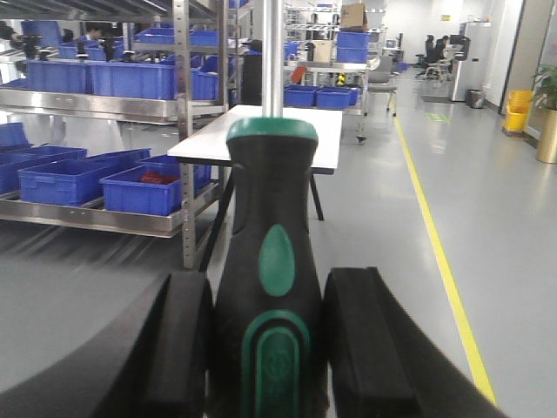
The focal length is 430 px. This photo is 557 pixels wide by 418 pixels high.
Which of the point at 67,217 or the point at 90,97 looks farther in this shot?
the point at 67,217

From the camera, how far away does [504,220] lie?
288.3 cm

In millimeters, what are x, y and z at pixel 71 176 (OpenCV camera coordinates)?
(-916, -66, 1999)

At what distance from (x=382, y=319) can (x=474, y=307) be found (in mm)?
2133

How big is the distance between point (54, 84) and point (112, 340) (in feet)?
7.70

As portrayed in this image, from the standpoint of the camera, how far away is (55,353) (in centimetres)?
159.4

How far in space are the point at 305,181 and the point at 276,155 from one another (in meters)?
0.01

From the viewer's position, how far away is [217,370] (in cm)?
9.9

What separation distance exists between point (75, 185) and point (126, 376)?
2.13 meters

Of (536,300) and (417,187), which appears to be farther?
(417,187)

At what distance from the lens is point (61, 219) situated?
201.4cm

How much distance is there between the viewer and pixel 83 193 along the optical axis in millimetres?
2066

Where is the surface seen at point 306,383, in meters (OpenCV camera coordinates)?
(0.008, 0.043, 0.097)

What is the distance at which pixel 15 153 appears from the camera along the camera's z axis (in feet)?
8.36

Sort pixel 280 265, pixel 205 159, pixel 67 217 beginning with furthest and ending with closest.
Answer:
1. pixel 67 217
2. pixel 205 159
3. pixel 280 265

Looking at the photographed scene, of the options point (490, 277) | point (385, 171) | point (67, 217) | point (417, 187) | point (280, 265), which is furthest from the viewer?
point (385, 171)

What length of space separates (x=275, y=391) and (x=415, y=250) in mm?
2496

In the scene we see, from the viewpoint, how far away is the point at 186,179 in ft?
6.50

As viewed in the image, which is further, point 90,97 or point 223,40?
point 223,40

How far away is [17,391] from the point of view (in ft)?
0.20

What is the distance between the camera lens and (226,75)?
7.831ft

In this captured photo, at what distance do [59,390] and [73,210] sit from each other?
212.0 centimetres

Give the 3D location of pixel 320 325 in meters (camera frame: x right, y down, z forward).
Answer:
(0.012, 0.032, 0.102)
